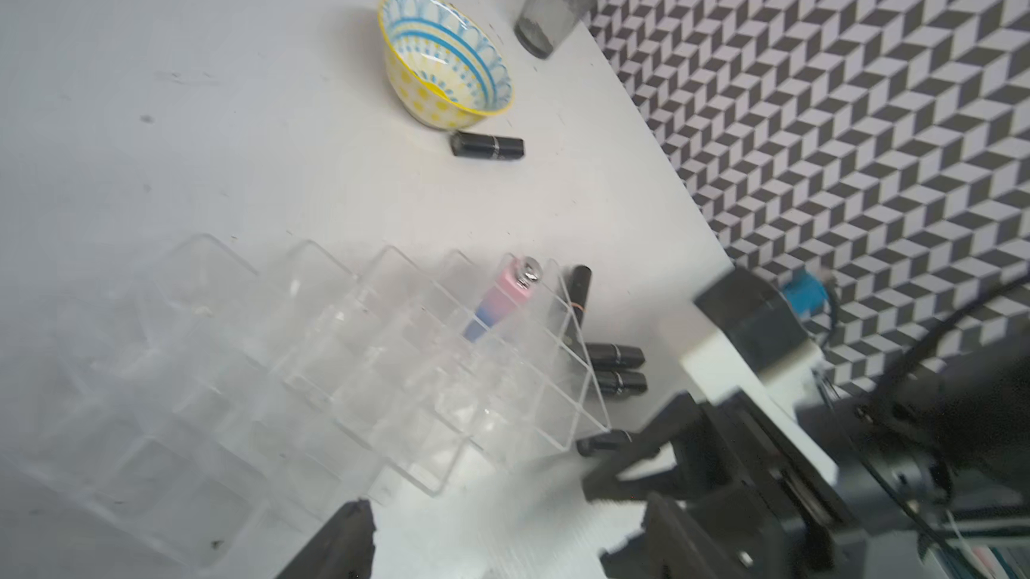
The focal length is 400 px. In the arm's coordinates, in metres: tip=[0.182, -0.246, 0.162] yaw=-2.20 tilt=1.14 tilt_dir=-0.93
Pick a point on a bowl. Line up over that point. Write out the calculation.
Bowl: at (448, 73)
Going straight down, the gripper lands at: (334, 540)
Offset right in the image: about 0.024 m
Offset up in the image: about 0.360 m
Image right, in the arm's axes = (cos(yaw), sin(yaw)) = (cos(-2.20), sin(-2.20)) = (-0.589, -0.808)
Image up, in the arm's axes = (-sin(yaw), cos(yaw)) = (0.808, -0.589)
Move = offset right * image right + offset up * image up = 0.024 * (-0.589, -0.808) + 0.360 * (0.808, -0.589) = (0.277, -0.231) m
New position = tip + move = (0.182, -0.246) + (0.277, -0.231) = (0.459, -0.477) m
Distance to move = sqrt(0.277^2 + (-0.231)^2) = 0.361 m
Lined up before moving (within 0.02 m)? 0.361 >= 0.02, so no
